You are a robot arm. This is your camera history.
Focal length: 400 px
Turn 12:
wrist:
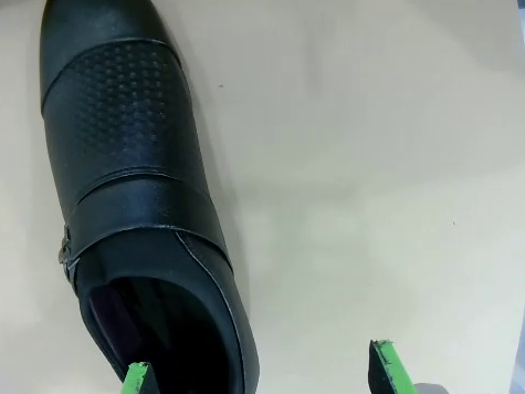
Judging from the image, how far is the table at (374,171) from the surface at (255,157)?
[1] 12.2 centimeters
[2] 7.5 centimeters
2
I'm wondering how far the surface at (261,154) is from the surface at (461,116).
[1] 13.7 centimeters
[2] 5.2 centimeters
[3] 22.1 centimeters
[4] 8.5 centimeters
1
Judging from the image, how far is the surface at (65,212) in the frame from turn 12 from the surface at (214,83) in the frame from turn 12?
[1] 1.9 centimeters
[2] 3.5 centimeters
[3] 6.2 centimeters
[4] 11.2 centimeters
4
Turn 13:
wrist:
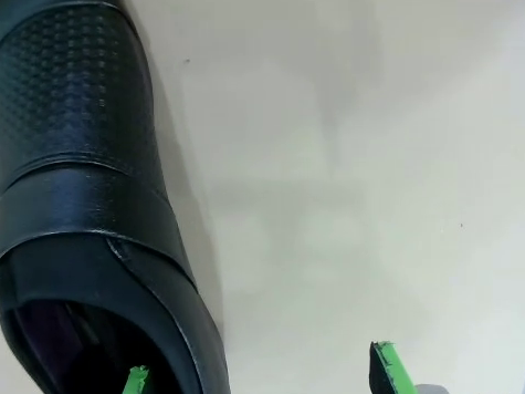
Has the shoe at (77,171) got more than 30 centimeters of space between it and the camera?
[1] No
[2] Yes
1
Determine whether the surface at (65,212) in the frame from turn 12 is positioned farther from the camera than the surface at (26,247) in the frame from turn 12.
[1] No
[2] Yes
1
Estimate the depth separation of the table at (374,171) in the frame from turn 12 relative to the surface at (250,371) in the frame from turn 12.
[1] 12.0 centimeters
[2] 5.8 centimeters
2
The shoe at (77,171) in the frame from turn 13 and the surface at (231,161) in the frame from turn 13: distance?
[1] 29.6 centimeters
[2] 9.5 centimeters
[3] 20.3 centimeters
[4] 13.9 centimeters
2
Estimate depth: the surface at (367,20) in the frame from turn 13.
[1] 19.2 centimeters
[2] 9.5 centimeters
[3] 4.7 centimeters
1
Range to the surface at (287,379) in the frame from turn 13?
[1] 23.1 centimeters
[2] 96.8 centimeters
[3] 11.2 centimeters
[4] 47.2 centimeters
1
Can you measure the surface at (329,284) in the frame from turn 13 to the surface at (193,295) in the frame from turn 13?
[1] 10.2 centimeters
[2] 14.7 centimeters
1
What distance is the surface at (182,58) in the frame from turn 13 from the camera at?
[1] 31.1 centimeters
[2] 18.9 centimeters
2
